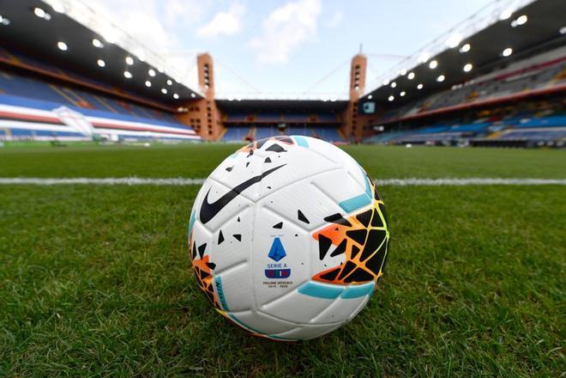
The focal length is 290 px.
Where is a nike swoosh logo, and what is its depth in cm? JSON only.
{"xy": [229, 197], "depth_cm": 31.7}
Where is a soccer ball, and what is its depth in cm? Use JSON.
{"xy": [288, 237], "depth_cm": 29.0}
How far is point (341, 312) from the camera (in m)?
0.31
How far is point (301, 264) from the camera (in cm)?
29.3
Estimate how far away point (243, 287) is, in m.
0.30
